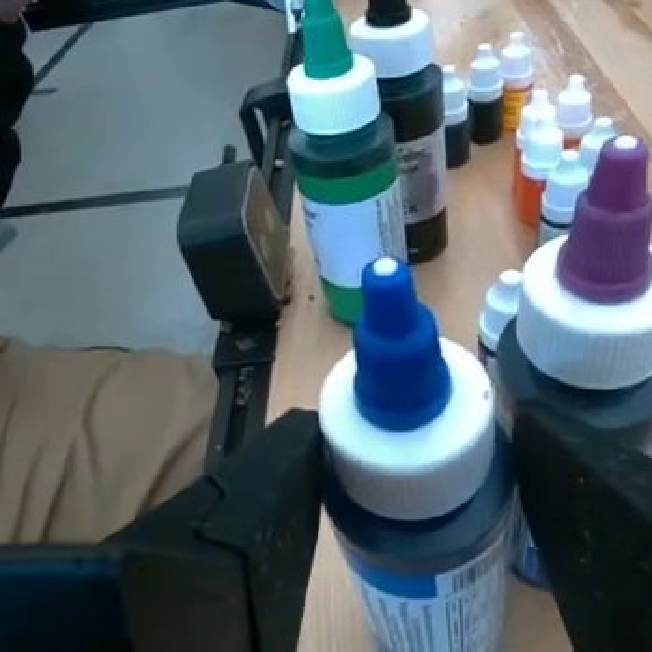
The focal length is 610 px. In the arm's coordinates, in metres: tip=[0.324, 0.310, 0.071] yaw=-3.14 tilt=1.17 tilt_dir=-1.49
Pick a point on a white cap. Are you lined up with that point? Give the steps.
White cap: pixel (411, 462)
Spot straight below the gripper: (420, 425)
Gap right in the image ≈ -0.001 m
Gap up in the image ≈ -0.017 m
Image right, in the arm's axes = (cos(yaw), sin(yaw)) = (cos(-3.14), sin(-3.14)) = (-1.000, -0.002)
Image up, in the arm's axes = (-sin(yaw), cos(yaw)) = (0.002, -1.000)
Move = gap right × image right + gap up × image up = -0.001 × (-1.000, -0.002) + (-0.017) × (0.002, -1.000) = (0.001, 0.017) m
New position = tip + move = (0.324, 0.310) + (0.001, 0.017) = (0.325, 0.327) m
Length of the move = √(0.001² + 0.017²) = 0.017 m
Lined up (within 0.02 m)? 0.017 < 0.02, so yes
